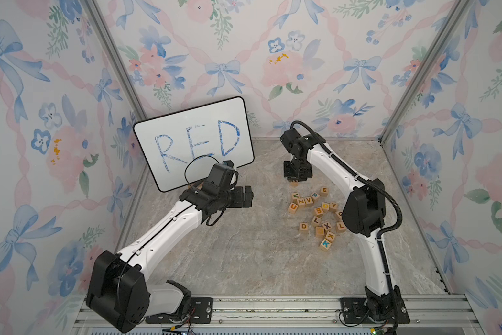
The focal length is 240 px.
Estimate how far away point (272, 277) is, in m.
0.825
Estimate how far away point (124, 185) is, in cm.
101.1
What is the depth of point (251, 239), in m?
0.909
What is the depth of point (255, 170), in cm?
111.8
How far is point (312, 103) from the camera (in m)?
1.112
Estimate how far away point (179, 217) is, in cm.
52.5
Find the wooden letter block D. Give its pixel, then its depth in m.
(303, 225), 0.915 m
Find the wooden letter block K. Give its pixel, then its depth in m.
(325, 244), 0.872 m
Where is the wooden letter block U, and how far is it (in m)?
(292, 208), 0.961 m
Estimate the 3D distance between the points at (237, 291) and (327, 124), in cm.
85.8
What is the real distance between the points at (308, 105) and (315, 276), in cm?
72.1
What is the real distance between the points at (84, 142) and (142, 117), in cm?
39.1
